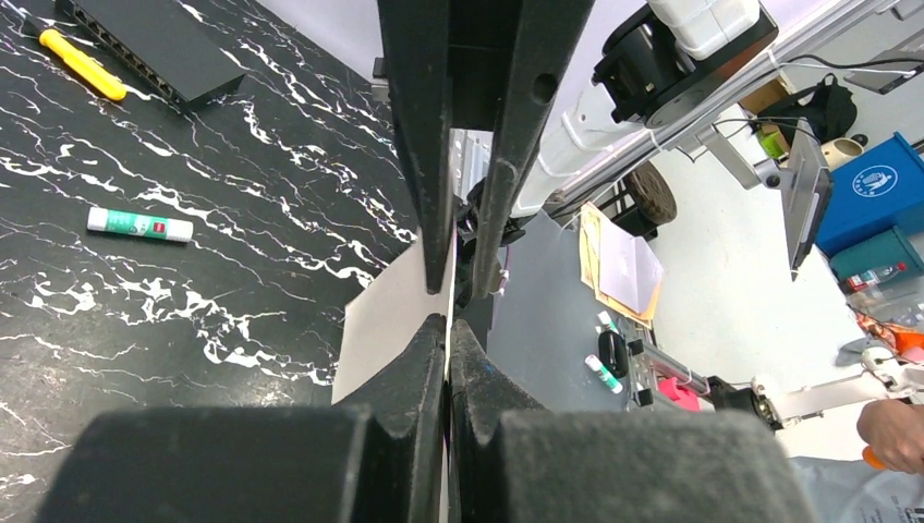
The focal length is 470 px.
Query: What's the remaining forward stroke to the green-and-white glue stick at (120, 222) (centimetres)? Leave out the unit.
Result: 21.3
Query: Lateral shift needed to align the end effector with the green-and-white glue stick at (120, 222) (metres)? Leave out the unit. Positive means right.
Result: -0.294
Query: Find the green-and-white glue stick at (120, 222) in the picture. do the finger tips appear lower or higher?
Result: lower
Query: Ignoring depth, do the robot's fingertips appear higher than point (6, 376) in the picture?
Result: yes
